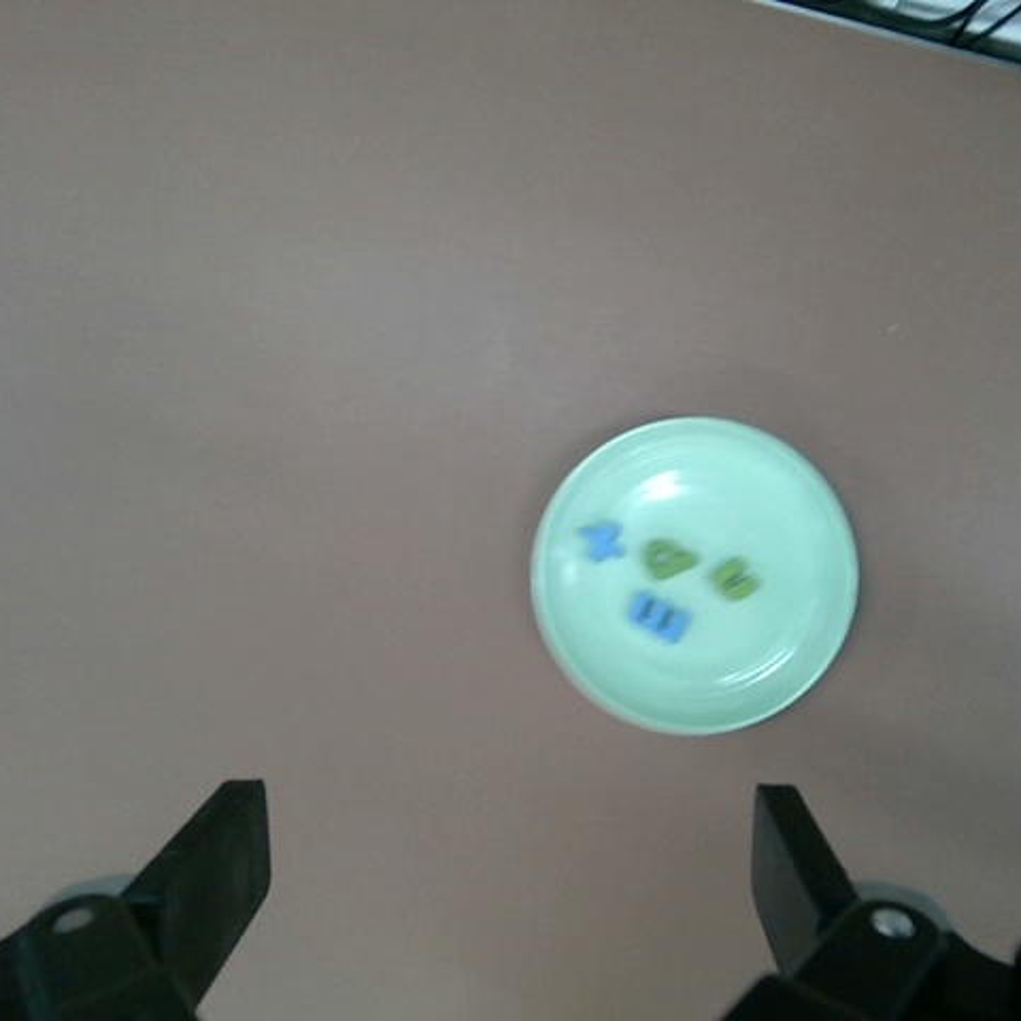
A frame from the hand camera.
Is the green plate at pixel [694, 558] small enough across to fit a 50 centimetres opening? Yes or no?

Yes

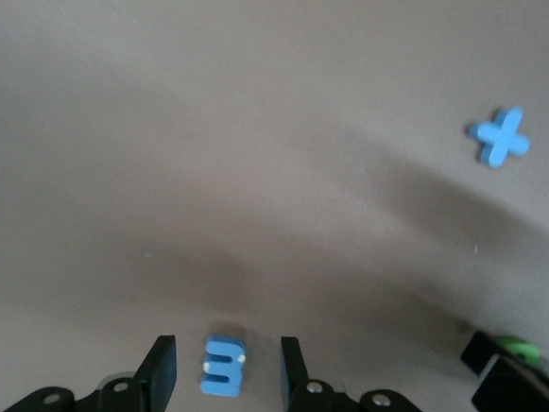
Is the small blue foam letter at pixel [224, 361] small enough across to fit a 4 centimetres opening? Yes or no?

Yes

